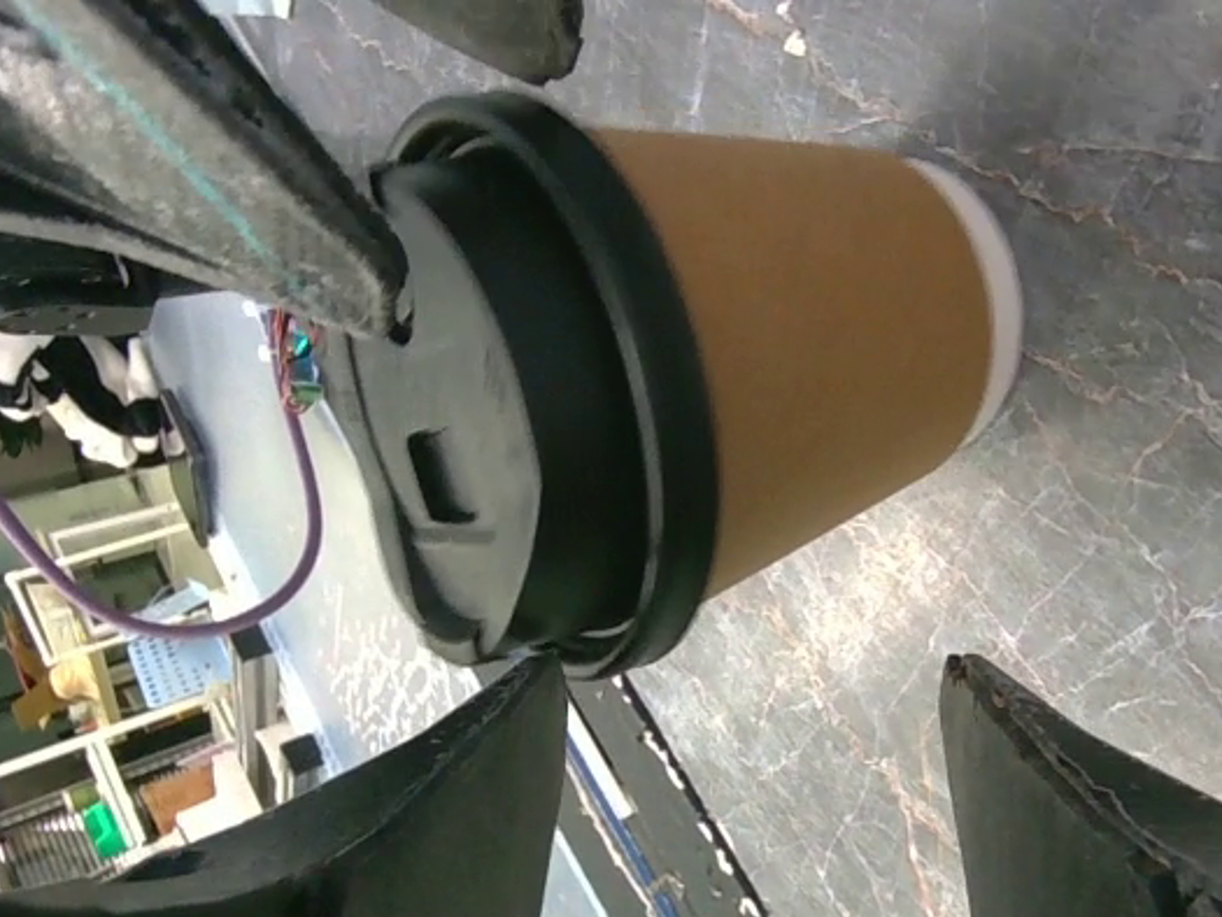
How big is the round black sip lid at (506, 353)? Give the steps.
Actual size ≈ 7.9 cm
Opposite edges: (422, 111), (617, 671)
Size in the image = sqrt((617 - 422)^2 + (671 - 111)^2) = 593 px
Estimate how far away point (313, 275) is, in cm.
10.1
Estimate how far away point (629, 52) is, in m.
0.248
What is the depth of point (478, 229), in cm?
11.8
